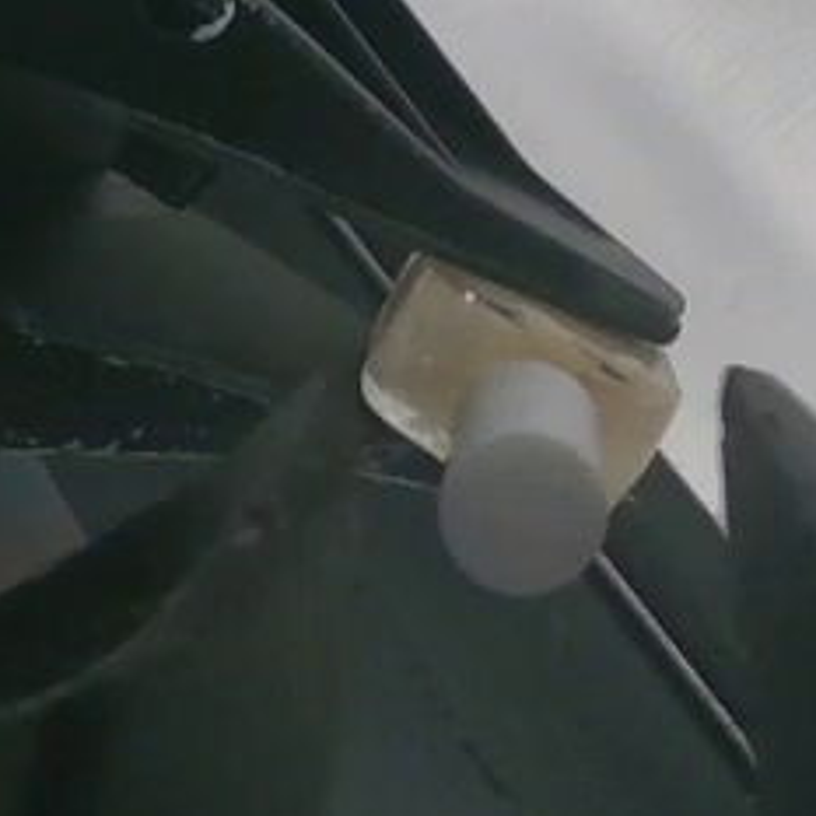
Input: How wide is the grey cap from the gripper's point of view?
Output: Maybe 1.5 centimetres.
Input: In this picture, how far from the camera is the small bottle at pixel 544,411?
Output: That's 13.8 centimetres.
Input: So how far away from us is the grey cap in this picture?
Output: Around 13.2 centimetres.
